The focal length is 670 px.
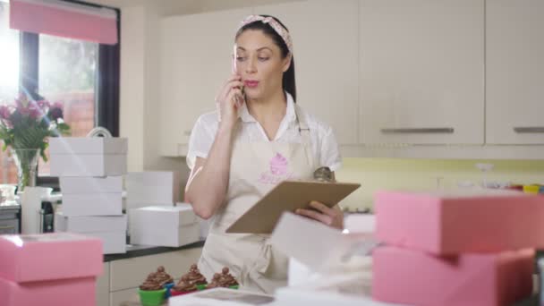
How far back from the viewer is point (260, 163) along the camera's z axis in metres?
2.23

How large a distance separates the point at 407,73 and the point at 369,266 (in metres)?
2.13

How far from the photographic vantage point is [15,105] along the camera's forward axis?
3184 mm

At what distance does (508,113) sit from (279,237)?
217 cm

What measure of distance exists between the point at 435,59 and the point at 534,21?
45 centimetres

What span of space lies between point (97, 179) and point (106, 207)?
0.13 meters

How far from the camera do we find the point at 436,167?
349cm

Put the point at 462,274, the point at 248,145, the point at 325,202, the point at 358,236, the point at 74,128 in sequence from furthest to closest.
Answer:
the point at 74,128
the point at 248,145
the point at 325,202
the point at 358,236
the point at 462,274

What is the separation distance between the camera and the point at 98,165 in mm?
2797

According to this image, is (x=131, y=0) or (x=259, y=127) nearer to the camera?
(x=259, y=127)

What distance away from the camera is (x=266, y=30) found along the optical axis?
7.46 ft

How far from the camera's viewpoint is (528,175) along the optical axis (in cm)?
325

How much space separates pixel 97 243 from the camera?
135 centimetres

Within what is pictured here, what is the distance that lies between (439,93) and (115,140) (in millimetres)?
1452

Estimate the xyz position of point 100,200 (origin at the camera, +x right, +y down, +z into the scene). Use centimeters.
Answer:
(-72, 20, 285)

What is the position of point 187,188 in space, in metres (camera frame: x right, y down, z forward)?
(-0.28, 0.12, 2.21)

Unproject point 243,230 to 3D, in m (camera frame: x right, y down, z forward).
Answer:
(-0.06, 0.18, 1.54)

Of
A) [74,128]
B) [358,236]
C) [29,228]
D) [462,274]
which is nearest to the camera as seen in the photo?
[462,274]

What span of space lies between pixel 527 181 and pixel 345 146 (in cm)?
89

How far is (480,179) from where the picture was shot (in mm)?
3371

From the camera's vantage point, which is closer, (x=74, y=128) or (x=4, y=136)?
(x=4, y=136)

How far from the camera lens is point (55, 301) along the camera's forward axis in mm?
1306

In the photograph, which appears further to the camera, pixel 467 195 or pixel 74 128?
pixel 74 128
